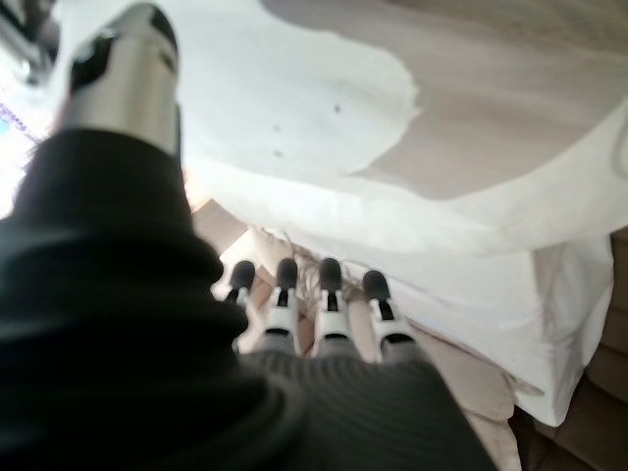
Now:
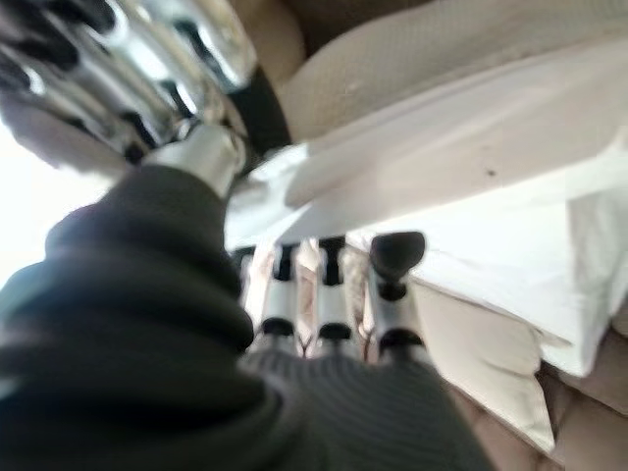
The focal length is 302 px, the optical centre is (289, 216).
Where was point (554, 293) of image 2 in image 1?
[524, 341]
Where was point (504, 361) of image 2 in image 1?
[478, 406]
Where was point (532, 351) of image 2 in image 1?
[506, 397]
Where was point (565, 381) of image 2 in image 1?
[539, 430]
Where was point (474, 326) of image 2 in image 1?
[449, 366]
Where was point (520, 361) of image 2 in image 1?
[494, 406]
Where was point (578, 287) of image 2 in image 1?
[547, 337]
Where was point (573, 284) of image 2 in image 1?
[541, 333]
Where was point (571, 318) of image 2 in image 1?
[542, 367]
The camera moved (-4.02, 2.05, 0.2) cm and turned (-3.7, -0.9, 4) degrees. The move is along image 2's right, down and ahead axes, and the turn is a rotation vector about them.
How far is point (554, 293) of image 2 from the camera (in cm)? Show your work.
Match in image 1: (524, 341)
Lens distortion: small
With the camera's turn undone = (524, 341) rotated by (3.7, 0.9, -4) degrees = (534, 304)
Disparity in x = 534 - 554 = -20 px
Pixels from centre = 534 - 289 = 245 px
Depth = (focal length * move right - pixels from centre * move ahead) / disparity = (302 * (-4.02) - 245 * 0.2) / (-20) = (-1214.04 - 49) / (-20) = -1263.04 / (-20) = 63.2 cm
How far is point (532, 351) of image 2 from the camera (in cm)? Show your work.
Match in image 1: (506, 397)
Lens distortion: small
With the camera's turn undone = (506, 397) rotated by (3.7, 0.9, -4) degrees = (517, 358)
Disparity in x = 517 - 532 = -15 px
Pixels from centre = 517 - 289 = 228 px
Depth = (focal length * move right - pixels from centre * move ahead) / disparity = (302 * (-4.02) - 228 * 0.2) / (-15) = (-1214.04 - 45.6) / (-15) = -1259.64 / (-15) = 84.0 cm
